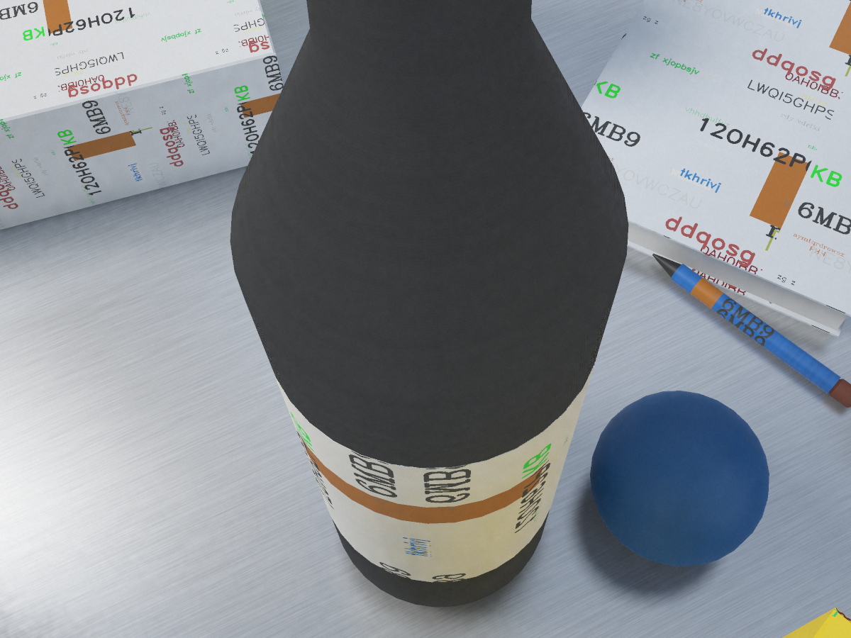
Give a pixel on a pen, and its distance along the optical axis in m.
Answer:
(758,330), 0.379 m

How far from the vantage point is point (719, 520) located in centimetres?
30.6

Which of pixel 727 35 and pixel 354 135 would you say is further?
pixel 727 35

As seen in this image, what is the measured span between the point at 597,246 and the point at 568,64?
290 mm

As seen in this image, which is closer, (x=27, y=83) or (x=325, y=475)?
(x=325, y=475)

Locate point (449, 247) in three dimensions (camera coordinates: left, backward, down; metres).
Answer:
(-0.004, -0.156, -0.011)

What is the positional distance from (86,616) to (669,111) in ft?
0.955

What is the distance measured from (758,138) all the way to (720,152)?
1.7 cm

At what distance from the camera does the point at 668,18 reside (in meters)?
0.434

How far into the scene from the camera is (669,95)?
0.415 meters

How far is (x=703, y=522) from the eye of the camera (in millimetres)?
306

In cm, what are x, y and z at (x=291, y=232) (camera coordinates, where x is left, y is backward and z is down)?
(2.2, -16.6, -1.4)

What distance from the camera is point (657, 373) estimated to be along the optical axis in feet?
1.246

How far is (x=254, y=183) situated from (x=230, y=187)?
25.2 cm

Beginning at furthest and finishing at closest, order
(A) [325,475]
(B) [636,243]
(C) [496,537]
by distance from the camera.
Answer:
(B) [636,243] > (C) [496,537] > (A) [325,475]

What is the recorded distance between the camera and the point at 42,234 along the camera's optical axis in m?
0.414

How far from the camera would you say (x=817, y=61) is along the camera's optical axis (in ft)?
1.382

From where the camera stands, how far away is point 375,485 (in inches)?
8.98
